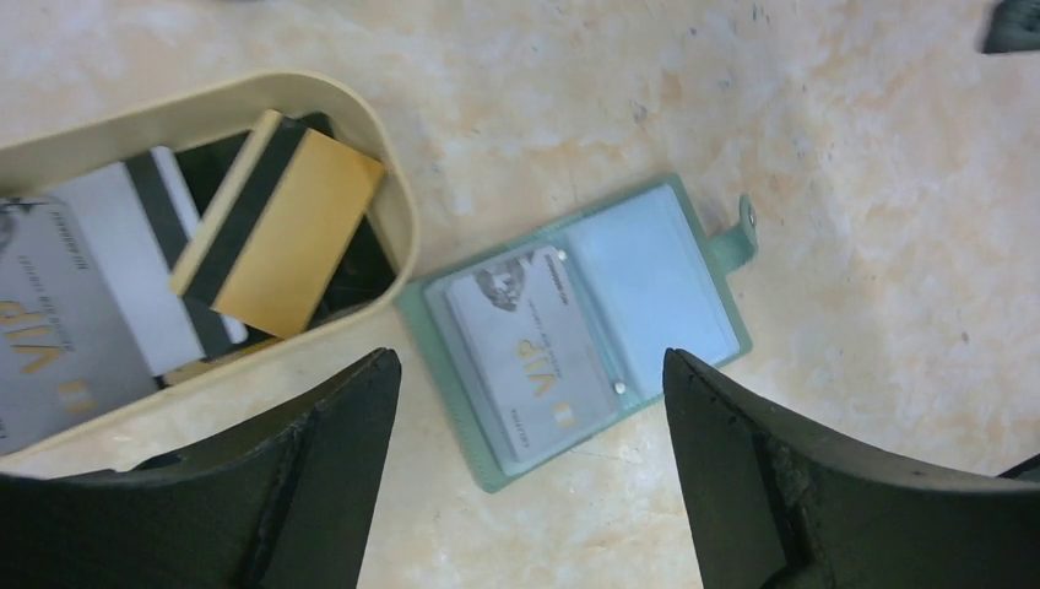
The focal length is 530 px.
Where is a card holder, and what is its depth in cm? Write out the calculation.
Position in the image: (618, 270)
Endpoints: (442, 392), (753, 253)
Apparent span = sqrt((753 - 442)**2 + (392 - 253)**2) = 341 px
Physical span ~ 17.5 cm
Depth = focal length * physical span / apparent span = 530 * 17.5 / 341 = 27.2 cm
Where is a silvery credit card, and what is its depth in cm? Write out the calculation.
Position in the image: (510, 301)
Endpoints: (497, 260), (571, 442)
Apparent span = sqrt((571 - 497)**2 + (442 - 260)**2) = 196 px
Physical span ~ 9.1 cm
Depth = focal length * physical span / apparent span = 530 * 9.1 / 196 = 24.6 cm
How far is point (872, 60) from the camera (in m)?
0.324
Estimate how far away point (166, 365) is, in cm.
21.1
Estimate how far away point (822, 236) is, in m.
0.304
